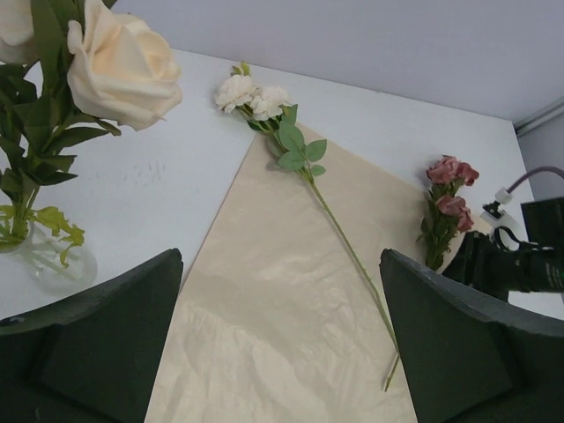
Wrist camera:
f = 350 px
Operator: Must the jaws be moved left so they line up with the white flower at (291,139)? Reply YES or NO.
Robot: NO
Operator: Does the TCP fall short of the white flower at (291,139) after 20 centimetres along its heading? Reply YES or NO.
Robot: YES
